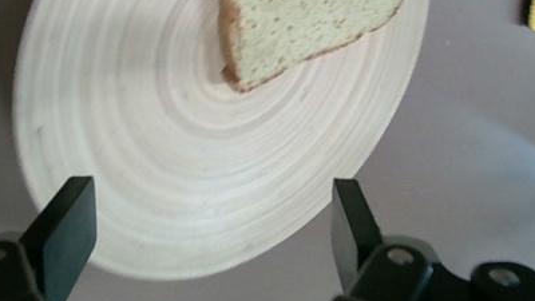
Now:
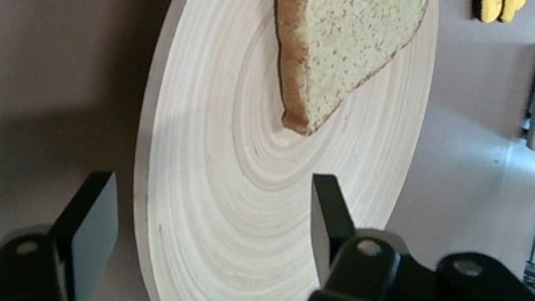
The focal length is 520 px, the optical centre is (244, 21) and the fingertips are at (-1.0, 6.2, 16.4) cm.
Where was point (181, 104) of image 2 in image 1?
[78, 32]
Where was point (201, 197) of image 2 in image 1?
[107, 120]
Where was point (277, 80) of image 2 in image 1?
[217, 37]
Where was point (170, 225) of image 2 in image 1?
[56, 132]
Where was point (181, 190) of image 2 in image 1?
[78, 106]
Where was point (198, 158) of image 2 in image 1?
[107, 85]
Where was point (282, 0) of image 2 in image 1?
out of view
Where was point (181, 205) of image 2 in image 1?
[77, 119]
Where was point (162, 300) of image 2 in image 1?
[34, 190]
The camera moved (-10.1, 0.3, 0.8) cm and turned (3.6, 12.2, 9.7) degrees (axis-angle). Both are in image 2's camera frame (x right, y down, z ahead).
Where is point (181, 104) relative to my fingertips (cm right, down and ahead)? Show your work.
Match in image 1: (78, 32)
Lens distortion: small
Without the rotation = (78, 32) rotated by (-3.6, -12.2, -9.7) degrees = (-48, 108)
Disparity in x = -48 − 181 = -229 px
Pixels from centre = -48 − 244 = -292 px
Depth = (focal length × move right − pixels from centre × move ahead) / disparity = (520 × (-10.1) − (-292) × 0.8) / (-229) = (-5252 − (-233.6)) / (-229) = -5018.4 / (-229) = 21.9 cm
Right of the camera = (x − centre x) × depth / focal length = (181 − 244) × 21.9 / 520 = -2.7 cm
Down from the camera = (y − centre y) × depth / focal length = (104 − 21) × 21.9 / 520 = 3.5 cm
Offset = (right, down, depth) − fingertips = (-2.7, 3.5, 21.9) − (-1.0, 6.2, 16.4) = (-1.7, -2.7, 5.5) cm
Would the fingertips close on that exact spot? no
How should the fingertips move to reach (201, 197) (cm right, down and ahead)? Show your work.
Match in image 1: (107, 120)
Lens distortion: small
Without the rotation = (107, 120) rotated by (-3.6, -12.2, -9.7) degrees = (1, 198)
Disparity in x = 1 − 201 = -200 px
Pixels from centre = 1 − 244 = -243 px
Depth = (focal length × move right − pixels from centre × move ahead) / disparity = (520 × (-10.1) − (-243) × 0.8) / (-200) = (-5252 − (-194.4)) / (-200) = -5057.6 / (-200) = 25.3 cm
Right of the camera = (x − centre x) × depth / focal length = (201 − 244) × 25.3 / 520 = -2.1 cm
Down from the camera = (y − centre y) × depth / focal length = (197 − 21) × 25.3 / 520 = 8.6 cm
Offset = (right, down, depth) − fingertips = (-2.1, 8.6, 25.3) − (-1.0, 6.2, 16.4) = (-1.1, 2.4, 8.9) cm
Would the fingertips close on that exact spot? no
